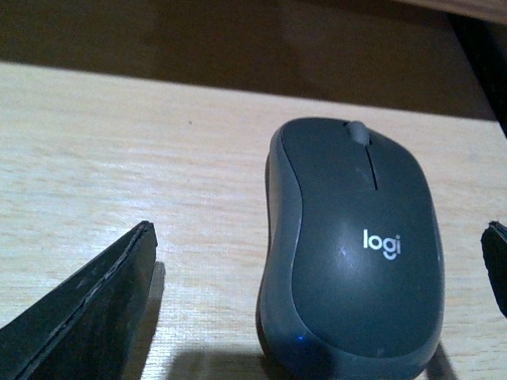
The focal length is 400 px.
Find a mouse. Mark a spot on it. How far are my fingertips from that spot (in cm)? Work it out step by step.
Where the fingertips would meet: pixel (314, 237), depth ≈ 10.0 cm
Mouse: pixel (353, 253), depth ≈ 11.0 cm
Forward = object depth - fingertip depth = 11.0 - 10.0 = 1.0 cm
Right of the fingertips ≈ 1.2 cm
Down from the fingertips ≈ 0.7 cm
Straight-line distance = sqrt(forward^2 + right^2 + down^2) = sqrt(1.0^2 + 1.2^2 + 0.7^2) = 1.7 cm
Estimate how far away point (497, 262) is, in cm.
9.5
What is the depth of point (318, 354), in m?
0.102
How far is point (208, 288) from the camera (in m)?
0.129
